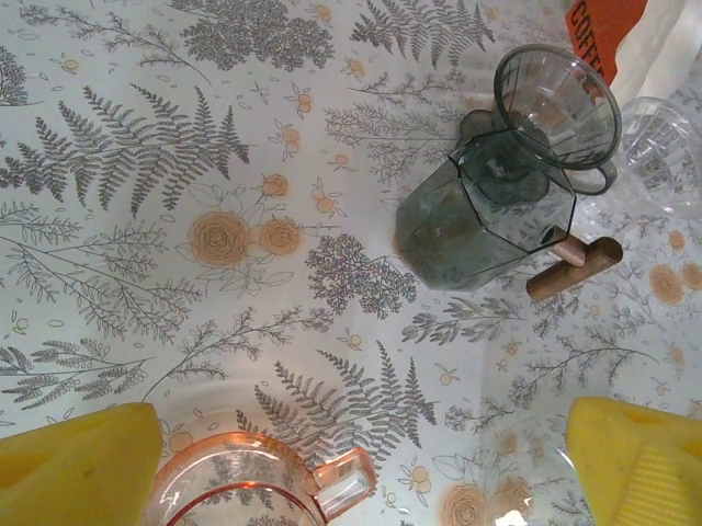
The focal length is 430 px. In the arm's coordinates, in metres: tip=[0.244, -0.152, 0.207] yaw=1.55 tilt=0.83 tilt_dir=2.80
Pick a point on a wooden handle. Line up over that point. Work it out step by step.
Wooden handle: pixel (573, 269)
Spot straight below the gripper: (263, 411)
Error right in the image: about 0.195 m
Error up in the image: about 0.090 m
Image right, in the arm's axes = (cos(yaw), sin(yaw)) = (cos(1.55), sin(1.55)) = (0.021, 1.000)
Image up, in the arm's axes = (-sin(yaw), cos(yaw)) = (-1.000, 0.021)
Move = error right * image right + error up * image up = 0.195 * (0.021, 1.000) + 0.090 * (-1.000, 0.021) = (-0.086, 0.197) m
Target = tip + move = (0.244, -0.152) + (-0.086, 0.197) = (0.158, 0.045) m
Distance to move = sqrt((-0.086)^2 + 0.197^2) = 0.215 m
Already lined up (within 0.02 m)? 0.215 >= 0.02, so no
